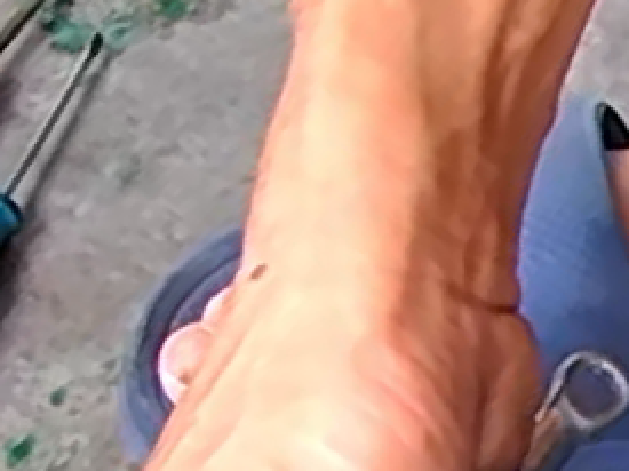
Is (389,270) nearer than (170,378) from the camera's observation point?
Yes

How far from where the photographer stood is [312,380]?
0.740ft

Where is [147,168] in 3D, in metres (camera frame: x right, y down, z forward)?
(-0.061, -0.025, 0.530)

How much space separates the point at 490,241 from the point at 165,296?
8.03 inches

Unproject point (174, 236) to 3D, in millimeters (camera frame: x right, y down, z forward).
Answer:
(-49, 0, 506)

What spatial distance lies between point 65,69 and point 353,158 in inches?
13.43

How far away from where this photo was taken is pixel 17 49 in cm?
57.3

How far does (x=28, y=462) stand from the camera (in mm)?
437

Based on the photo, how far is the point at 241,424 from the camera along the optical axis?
0.225 meters

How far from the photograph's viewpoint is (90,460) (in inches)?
17.26

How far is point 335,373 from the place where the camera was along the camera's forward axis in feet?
0.741

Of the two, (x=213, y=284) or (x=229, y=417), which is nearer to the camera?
(x=229, y=417)

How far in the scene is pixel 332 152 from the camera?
0.813 feet

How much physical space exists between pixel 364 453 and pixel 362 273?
32 millimetres

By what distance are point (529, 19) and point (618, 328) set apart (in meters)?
0.122

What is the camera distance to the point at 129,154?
1.758ft

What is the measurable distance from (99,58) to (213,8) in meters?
0.058

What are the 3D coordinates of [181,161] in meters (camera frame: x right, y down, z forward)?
(-0.049, -0.027, 0.532)

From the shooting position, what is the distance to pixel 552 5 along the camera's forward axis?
29.0 centimetres

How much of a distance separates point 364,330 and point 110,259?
277 mm
